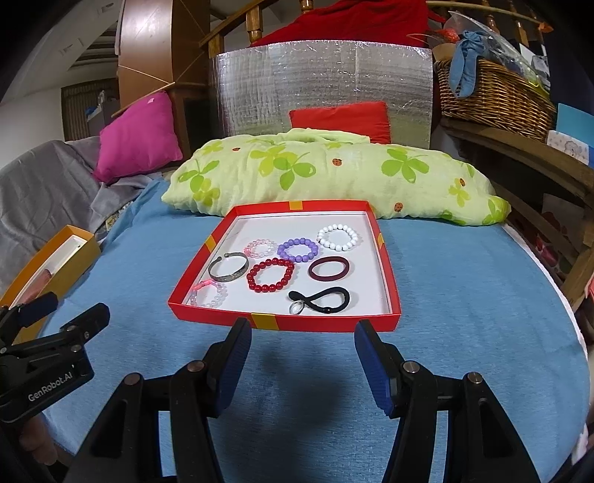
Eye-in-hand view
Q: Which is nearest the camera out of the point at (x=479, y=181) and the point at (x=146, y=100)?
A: The point at (x=479, y=181).
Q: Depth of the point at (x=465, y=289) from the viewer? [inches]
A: 10.3 in.
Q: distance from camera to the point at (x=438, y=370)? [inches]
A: 7.1 in.
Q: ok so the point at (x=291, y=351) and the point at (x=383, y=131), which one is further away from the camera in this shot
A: The point at (x=383, y=131).
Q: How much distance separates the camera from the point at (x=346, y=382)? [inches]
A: 7.4 in.
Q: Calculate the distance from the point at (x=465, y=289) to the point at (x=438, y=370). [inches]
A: 5.7 in.
